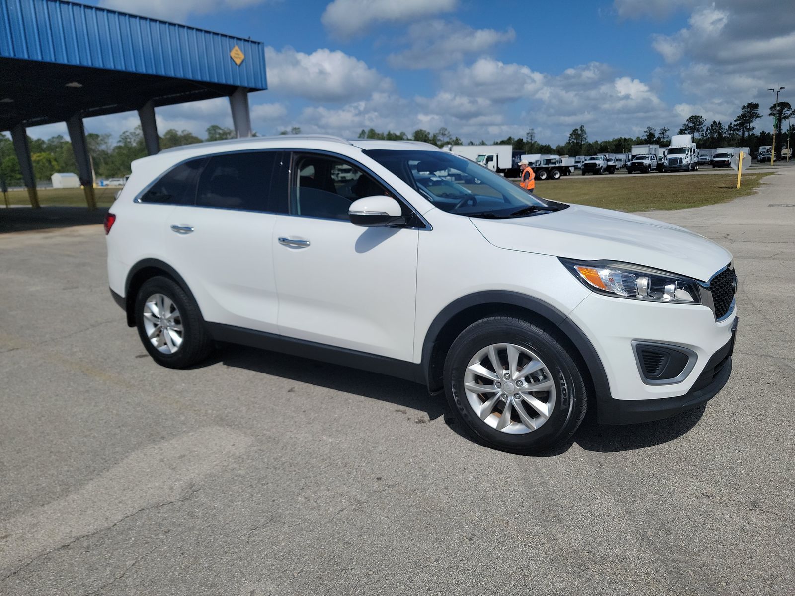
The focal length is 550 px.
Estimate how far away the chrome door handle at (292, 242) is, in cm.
330.1
